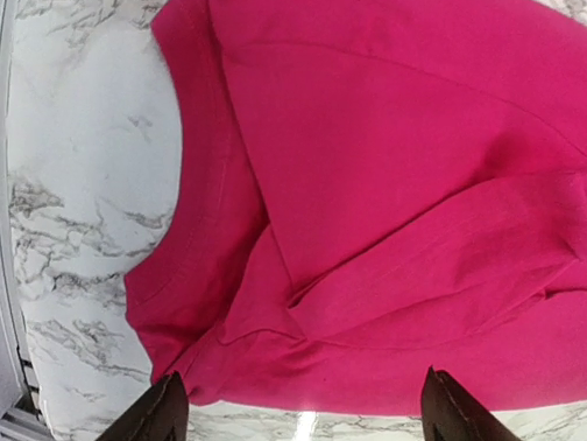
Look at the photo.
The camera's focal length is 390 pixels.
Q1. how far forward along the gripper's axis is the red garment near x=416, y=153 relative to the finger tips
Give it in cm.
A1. 11.4

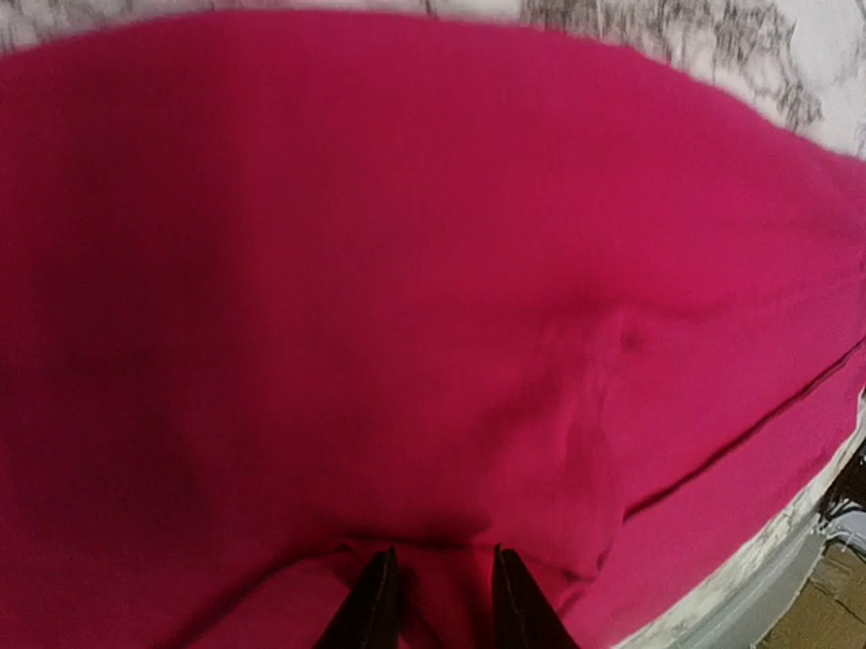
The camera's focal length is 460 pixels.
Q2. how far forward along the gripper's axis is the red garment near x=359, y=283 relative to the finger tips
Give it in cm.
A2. 2.2

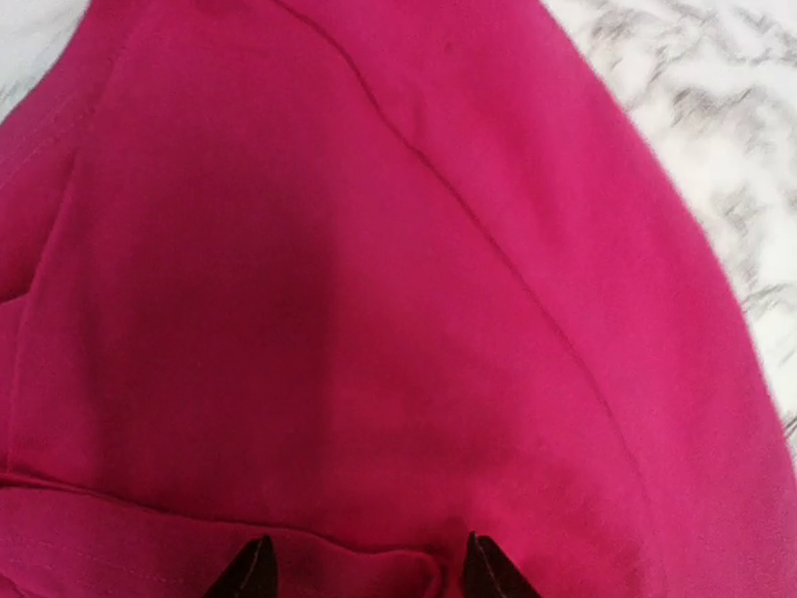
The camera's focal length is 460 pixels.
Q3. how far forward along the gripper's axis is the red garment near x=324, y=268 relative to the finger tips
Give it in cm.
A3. 3.7

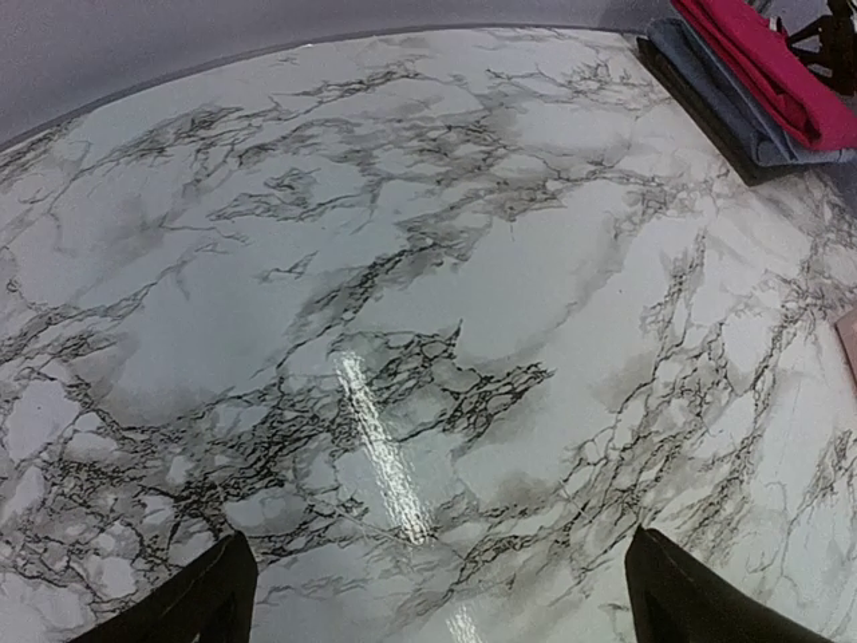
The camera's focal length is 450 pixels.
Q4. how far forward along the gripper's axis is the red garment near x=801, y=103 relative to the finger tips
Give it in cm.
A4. 26.5

